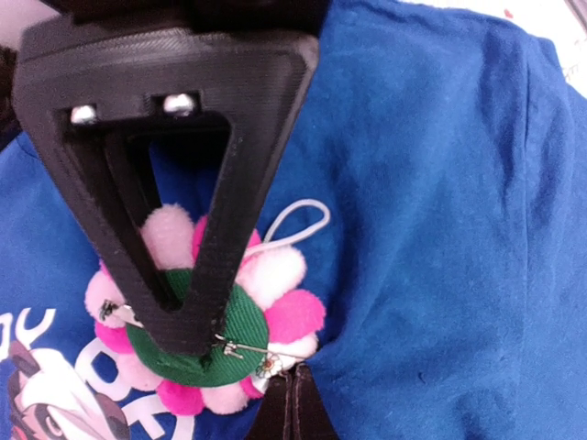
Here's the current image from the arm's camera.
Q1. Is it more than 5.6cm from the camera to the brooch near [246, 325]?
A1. yes

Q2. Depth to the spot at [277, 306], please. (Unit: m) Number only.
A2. 0.084

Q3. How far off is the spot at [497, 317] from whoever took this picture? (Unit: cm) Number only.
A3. 8.9

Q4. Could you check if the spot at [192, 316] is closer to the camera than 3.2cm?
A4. no

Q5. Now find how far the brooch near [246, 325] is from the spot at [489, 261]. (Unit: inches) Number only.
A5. 3.3

